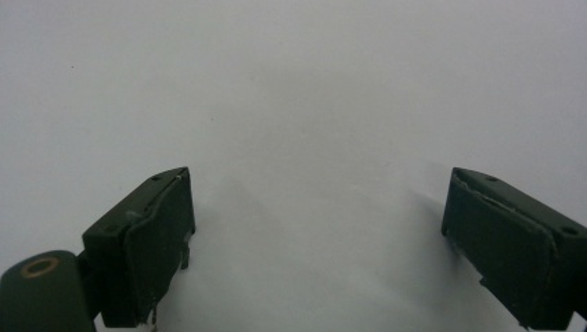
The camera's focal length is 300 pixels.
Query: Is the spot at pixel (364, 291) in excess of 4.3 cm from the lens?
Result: Yes
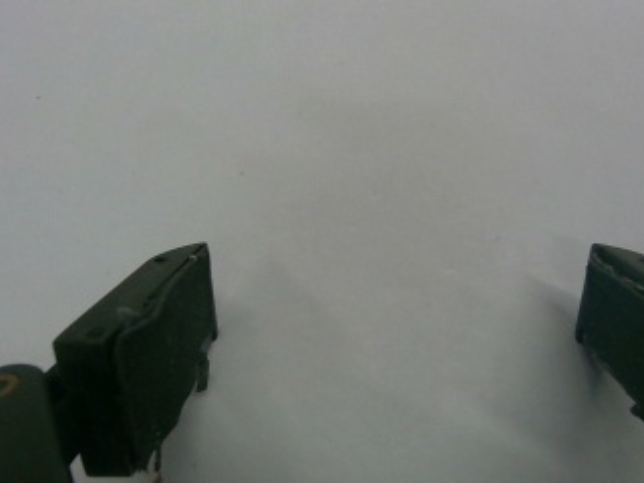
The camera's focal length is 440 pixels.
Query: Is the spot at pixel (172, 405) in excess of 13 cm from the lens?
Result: No
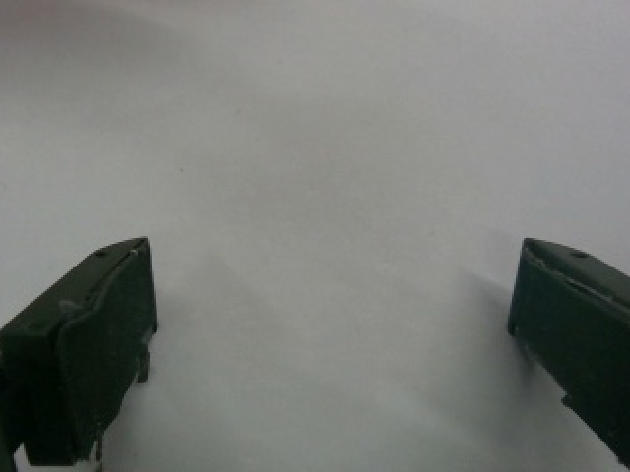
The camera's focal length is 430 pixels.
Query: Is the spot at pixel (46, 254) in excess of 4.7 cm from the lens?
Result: Yes
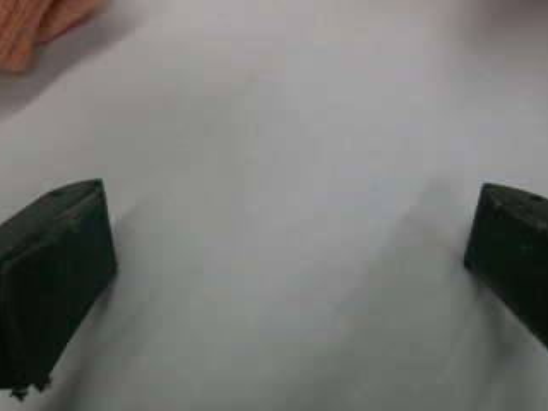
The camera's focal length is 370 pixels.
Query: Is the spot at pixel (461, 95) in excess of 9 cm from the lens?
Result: Yes
